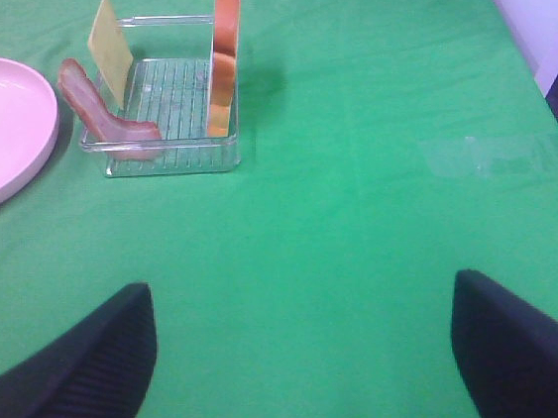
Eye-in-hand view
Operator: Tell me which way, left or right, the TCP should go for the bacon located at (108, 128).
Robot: For the bacon located at (108, 128), it's left.
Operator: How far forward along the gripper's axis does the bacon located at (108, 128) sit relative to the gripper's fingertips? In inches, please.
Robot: Still 13in.
